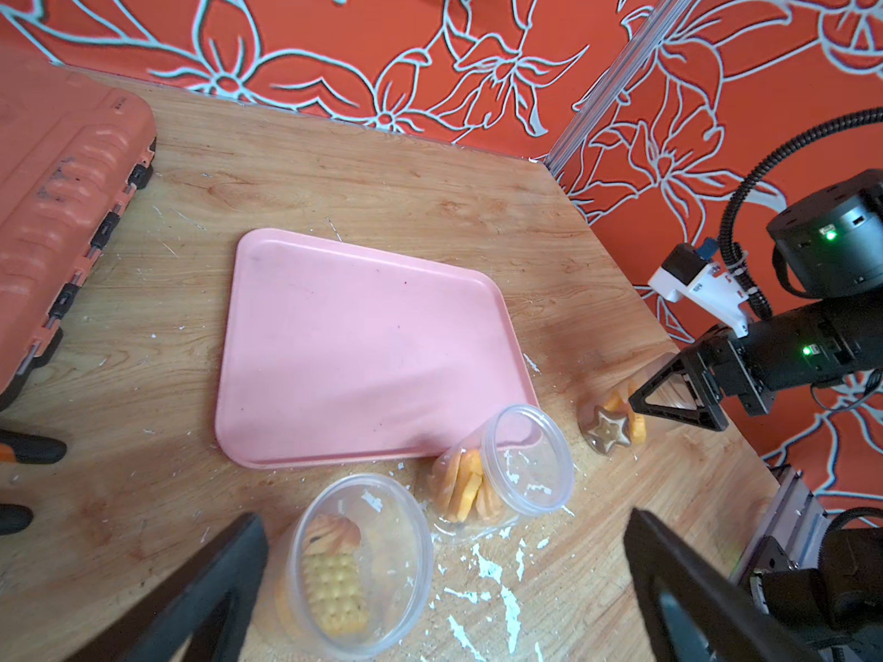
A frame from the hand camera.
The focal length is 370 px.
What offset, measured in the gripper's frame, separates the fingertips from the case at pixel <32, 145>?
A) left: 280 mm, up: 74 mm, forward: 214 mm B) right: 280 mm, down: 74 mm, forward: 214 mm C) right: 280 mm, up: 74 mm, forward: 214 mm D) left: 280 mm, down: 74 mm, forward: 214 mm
A)

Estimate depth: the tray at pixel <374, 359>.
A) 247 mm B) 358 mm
B)

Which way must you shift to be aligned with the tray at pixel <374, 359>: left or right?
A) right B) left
B)

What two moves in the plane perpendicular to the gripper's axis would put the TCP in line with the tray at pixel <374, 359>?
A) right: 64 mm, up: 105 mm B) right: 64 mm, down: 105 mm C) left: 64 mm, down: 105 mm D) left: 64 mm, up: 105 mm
C)

